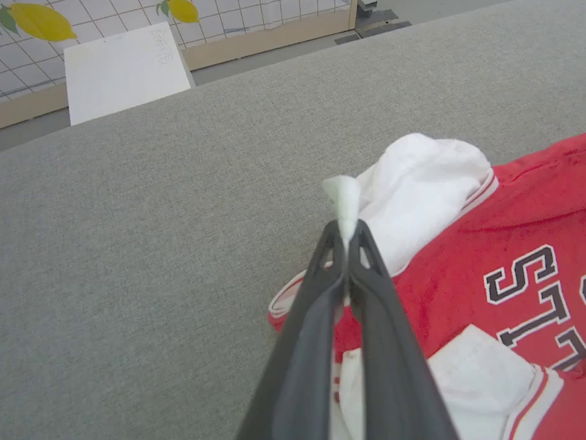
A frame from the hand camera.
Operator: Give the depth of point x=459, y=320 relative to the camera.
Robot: 20.1 centimetres.
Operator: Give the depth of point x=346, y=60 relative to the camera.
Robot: 32.2 centimetres.
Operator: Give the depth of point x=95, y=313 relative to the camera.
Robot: 22.8 centimetres.
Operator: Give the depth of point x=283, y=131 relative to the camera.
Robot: 27.8 centimetres.
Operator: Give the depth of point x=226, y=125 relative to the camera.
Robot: 28.8 centimetres.
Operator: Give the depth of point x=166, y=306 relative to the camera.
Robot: 22.5 centimetres.
